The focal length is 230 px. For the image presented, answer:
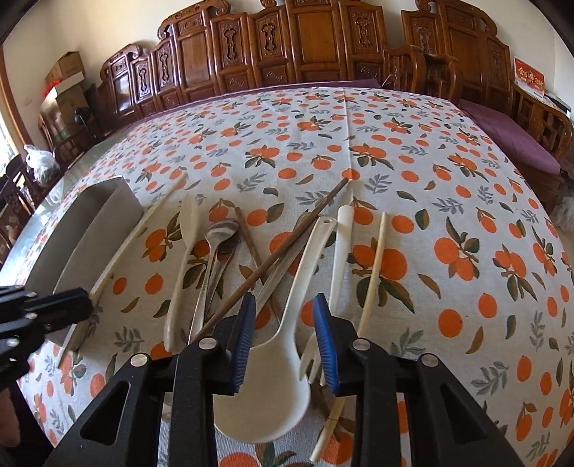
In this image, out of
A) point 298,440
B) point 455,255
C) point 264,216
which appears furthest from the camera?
point 264,216

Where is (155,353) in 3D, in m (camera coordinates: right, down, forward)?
(-0.099, 0.089, 0.135)

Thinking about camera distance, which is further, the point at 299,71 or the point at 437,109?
the point at 299,71

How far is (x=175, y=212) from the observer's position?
0.786 feet

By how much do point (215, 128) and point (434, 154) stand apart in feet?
1.239

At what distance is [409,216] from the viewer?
18.8 centimetres

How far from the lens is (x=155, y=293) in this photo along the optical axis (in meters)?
0.171

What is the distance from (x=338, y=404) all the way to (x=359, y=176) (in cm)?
20.9

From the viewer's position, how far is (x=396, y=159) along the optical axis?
0.248 metres

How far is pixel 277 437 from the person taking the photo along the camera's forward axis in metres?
0.079

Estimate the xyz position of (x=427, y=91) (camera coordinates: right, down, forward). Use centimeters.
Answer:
(41.2, -42.2, 48.9)

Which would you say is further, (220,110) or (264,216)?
(220,110)

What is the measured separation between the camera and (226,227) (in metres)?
0.205

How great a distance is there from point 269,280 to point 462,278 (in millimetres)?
152

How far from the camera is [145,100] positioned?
47.26 inches

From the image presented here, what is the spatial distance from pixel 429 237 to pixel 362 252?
0.212 ft

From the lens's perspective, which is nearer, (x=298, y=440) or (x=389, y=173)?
(x=298, y=440)

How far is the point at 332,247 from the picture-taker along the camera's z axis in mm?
179

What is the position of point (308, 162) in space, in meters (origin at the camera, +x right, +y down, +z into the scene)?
(0.026, -0.084, 0.262)

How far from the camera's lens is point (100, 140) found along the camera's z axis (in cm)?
124.0

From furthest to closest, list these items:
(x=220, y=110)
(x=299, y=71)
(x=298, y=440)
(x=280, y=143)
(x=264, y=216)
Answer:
(x=299, y=71) > (x=220, y=110) > (x=280, y=143) > (x=264, y=216) > (x=298, y=440)

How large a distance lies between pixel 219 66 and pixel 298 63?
17.74 inches

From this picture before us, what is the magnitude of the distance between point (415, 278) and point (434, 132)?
28.9 cm
